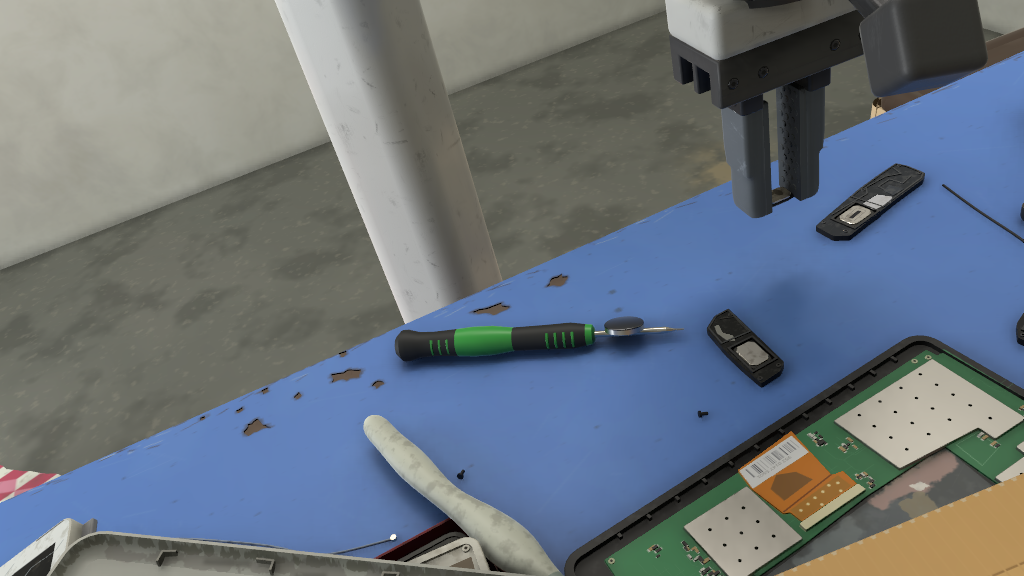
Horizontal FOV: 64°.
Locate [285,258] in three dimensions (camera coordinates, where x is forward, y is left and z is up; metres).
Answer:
(2.007, 0.556, 0.072)

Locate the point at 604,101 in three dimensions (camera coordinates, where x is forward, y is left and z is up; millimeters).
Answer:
(2283, -258, 521)

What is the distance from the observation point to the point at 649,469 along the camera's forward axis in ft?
1.055

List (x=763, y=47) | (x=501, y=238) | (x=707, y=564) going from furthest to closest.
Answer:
(x=501, y=238) > (x=763, y=47) > (x=707, y=564)

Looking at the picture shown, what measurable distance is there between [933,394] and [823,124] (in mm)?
119

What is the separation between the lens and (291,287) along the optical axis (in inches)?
74.74

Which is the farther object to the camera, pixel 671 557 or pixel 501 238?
pixel 501 238

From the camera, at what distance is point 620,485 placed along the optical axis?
1.046 ft

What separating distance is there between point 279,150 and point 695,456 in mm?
2306

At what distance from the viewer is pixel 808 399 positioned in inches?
13.03

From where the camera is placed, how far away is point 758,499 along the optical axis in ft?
0.955

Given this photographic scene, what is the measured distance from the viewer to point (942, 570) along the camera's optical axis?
0.188 m

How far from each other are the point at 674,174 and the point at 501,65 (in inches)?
35.45

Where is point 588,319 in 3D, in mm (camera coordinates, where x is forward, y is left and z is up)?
(400, -37, -15)

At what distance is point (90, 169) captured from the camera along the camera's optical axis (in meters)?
2.267

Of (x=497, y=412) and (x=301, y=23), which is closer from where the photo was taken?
(x=497, y=412)

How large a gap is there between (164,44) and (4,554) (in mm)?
2092

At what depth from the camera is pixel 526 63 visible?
102.66 inches

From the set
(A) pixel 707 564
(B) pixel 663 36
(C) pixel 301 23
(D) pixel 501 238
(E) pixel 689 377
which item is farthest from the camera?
(B) pixel 663 36

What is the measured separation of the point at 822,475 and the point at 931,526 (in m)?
0.099

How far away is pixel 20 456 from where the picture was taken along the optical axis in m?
1.637

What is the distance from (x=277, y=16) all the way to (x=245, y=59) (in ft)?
0.490

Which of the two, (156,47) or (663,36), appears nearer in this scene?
(156,47)
